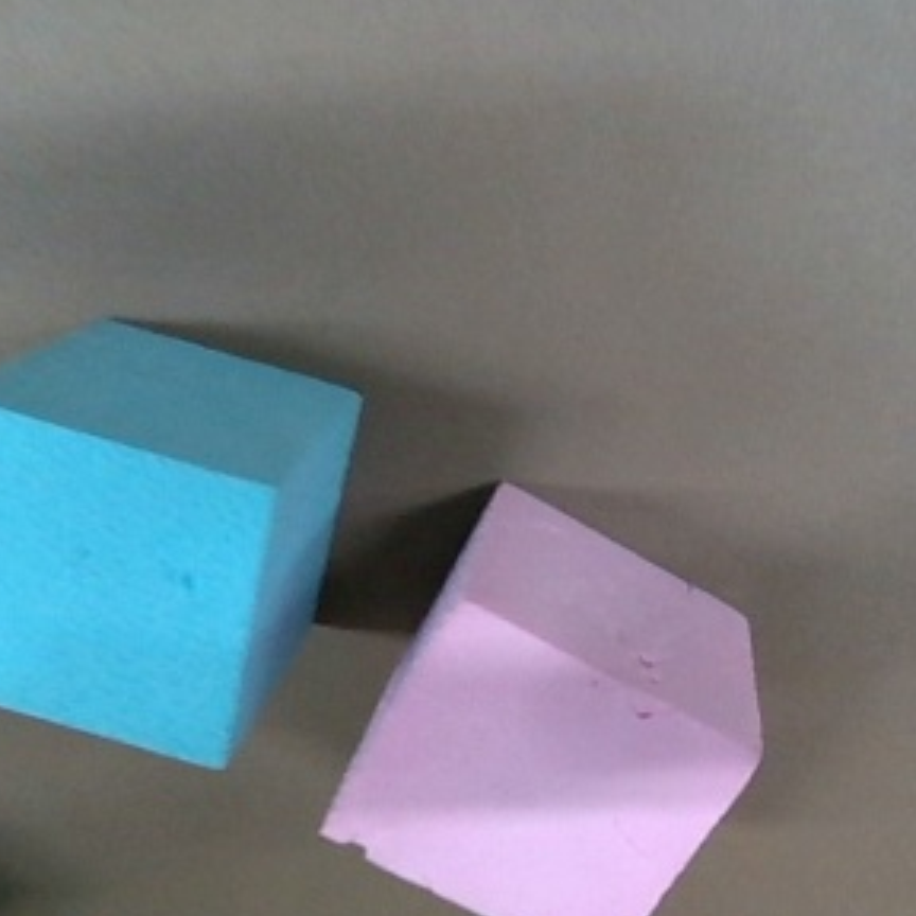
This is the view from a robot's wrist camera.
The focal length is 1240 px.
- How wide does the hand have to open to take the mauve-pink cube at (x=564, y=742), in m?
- Around 0.064 m
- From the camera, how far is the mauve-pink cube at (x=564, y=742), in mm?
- Around 222 mm
